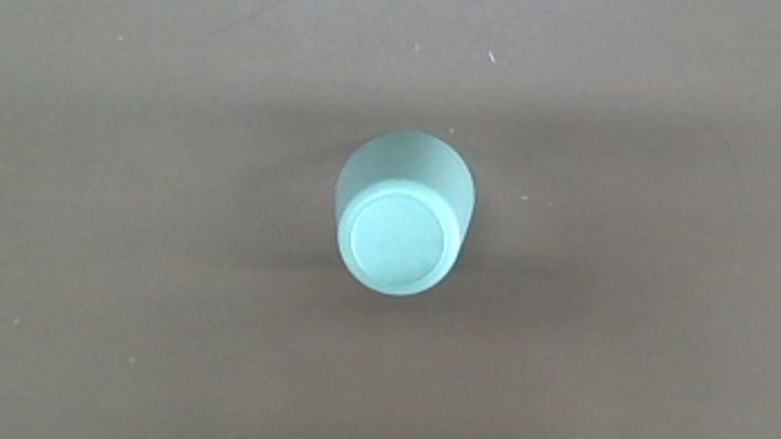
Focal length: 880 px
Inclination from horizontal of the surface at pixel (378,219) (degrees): 3
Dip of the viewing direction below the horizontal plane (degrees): 74
